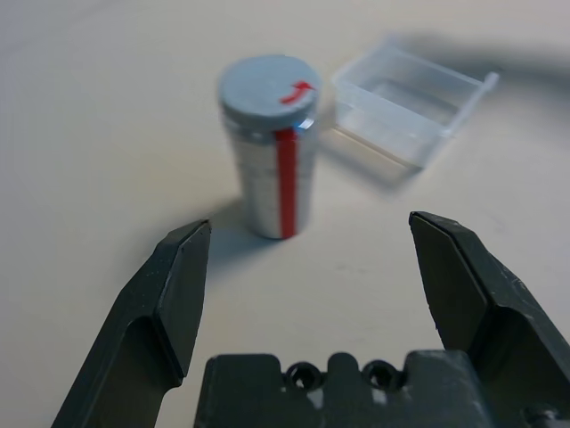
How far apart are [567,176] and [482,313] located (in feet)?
1.02

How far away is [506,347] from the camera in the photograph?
3.04 inches

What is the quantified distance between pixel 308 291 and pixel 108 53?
34.5cm

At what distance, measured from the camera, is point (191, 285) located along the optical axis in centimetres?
9.8

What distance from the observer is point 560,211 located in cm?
28.2

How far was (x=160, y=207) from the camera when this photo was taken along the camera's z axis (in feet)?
0.88

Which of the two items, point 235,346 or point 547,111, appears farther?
point 547,111

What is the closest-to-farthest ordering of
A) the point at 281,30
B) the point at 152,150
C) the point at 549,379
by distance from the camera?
the point at 549,379 < the point at 152,150 < the point at 281,30

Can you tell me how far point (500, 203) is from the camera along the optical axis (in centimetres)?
28.5

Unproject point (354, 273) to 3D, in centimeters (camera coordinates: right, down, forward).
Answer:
(4.8, 4.0, 24.4)

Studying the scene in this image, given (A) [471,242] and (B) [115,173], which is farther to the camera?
(B) [115,173]

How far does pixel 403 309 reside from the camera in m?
0.23

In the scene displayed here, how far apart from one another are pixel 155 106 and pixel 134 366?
1.026 ft

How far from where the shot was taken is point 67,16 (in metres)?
0.42

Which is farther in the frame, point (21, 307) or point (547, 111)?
point (547, 111)

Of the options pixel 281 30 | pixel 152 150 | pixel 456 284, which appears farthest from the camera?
pixel 281 30

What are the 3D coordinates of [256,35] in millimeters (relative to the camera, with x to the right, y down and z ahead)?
(-35, -217, 421)

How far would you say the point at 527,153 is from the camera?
321 millimetres

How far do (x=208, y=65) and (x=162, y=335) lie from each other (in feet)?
1.19

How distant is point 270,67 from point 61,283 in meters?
0.19

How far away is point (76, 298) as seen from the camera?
22.6cm

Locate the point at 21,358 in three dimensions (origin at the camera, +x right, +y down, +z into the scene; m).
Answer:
(-0.154, 0.083, 0.204)
